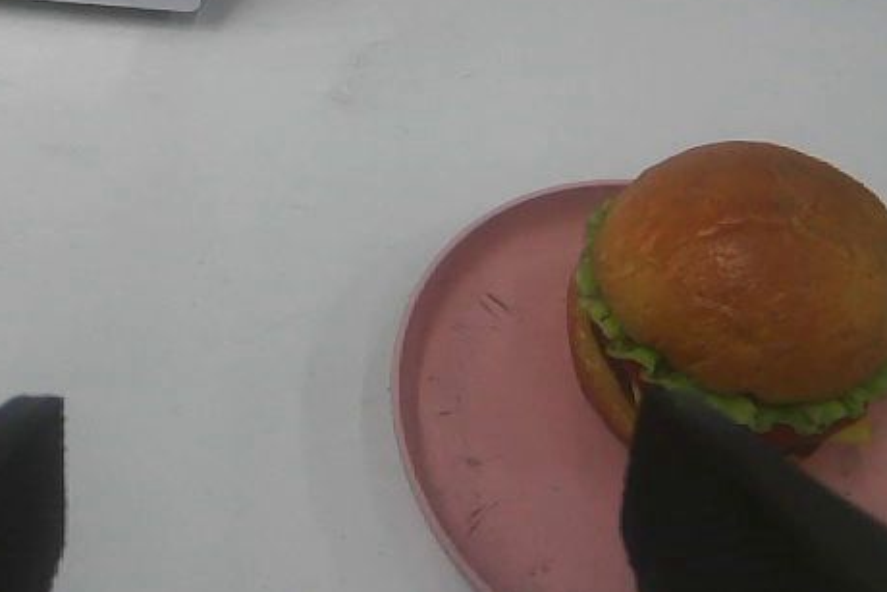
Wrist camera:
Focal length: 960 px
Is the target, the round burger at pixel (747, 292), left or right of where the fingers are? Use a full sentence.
From the hand's current position, the round burger at pixel (747, 292) is to the right.
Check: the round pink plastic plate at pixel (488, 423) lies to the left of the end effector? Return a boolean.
False
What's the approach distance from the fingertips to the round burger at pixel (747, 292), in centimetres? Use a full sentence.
Along the tool axis, the round burger at pixel (747, 292) sits beyond the tool tip by 17 cm.
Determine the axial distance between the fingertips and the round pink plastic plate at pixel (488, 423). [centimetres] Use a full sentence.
Moving straight along its axis, the tool tip reaches the level of the round pink plastic plate at pixel (488, 423) after 22 cm.
